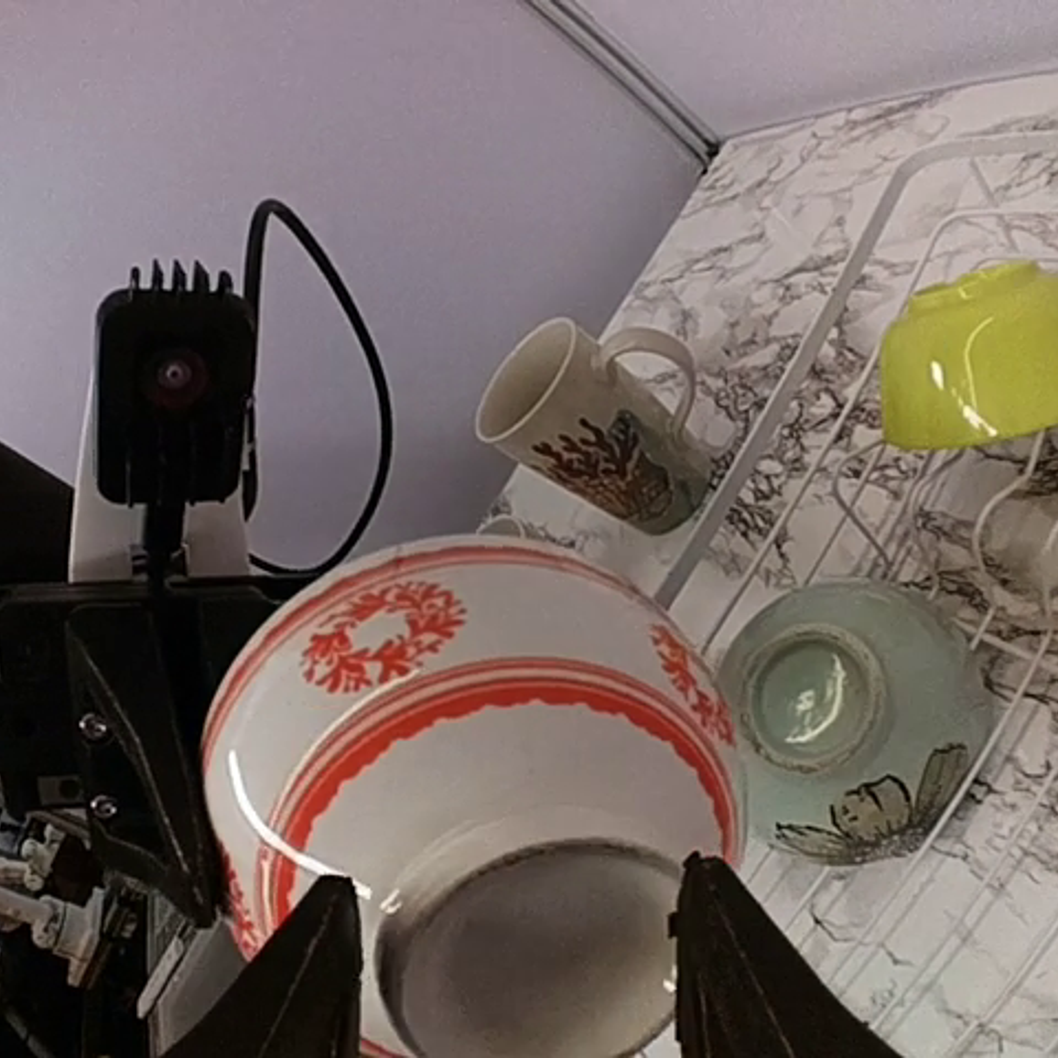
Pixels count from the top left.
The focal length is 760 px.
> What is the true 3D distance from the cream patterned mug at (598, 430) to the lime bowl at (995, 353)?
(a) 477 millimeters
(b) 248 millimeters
b
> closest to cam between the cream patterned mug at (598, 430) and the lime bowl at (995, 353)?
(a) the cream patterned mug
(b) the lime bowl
b
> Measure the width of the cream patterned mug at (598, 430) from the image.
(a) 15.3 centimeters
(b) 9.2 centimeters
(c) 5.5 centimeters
a
